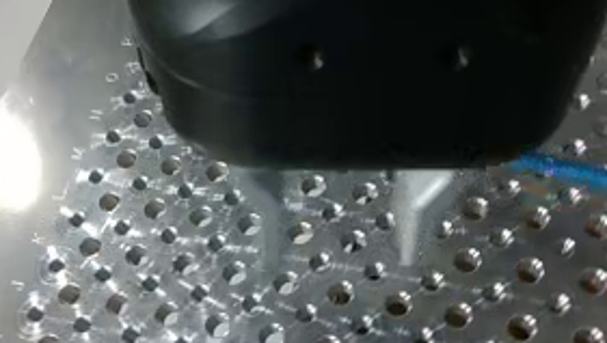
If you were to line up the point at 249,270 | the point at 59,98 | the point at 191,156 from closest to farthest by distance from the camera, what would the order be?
the point at 249,270 → the point at 191,156 → the point at 59,98

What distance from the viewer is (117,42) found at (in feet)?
1.007

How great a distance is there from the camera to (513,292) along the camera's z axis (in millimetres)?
220

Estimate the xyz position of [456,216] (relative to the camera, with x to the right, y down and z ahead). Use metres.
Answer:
(0.055, 0.016, 0.236)

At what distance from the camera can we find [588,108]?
249 millimetres

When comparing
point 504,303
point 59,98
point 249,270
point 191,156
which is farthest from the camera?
point 59,98

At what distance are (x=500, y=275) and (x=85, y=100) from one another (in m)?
0.190

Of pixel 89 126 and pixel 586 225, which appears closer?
pixel 586 225

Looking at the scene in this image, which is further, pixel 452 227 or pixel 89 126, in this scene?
pixel 89 126

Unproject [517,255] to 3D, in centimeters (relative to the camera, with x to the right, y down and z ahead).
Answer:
(7.4, 2.9, 22.6)

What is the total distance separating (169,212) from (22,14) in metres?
0.150

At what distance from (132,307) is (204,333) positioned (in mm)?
30

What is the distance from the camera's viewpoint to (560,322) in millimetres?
214

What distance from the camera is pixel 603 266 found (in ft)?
0.720

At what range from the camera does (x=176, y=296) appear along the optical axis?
9.43 inches

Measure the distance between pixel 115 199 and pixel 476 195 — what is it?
0.467ft

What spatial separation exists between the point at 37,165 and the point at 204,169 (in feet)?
0.245

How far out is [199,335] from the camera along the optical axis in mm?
230

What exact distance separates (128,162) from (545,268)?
0.169 m

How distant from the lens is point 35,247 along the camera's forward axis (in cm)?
26.0

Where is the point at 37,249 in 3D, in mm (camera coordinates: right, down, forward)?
(-106, 31, 260)

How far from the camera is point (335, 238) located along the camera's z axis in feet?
0.784
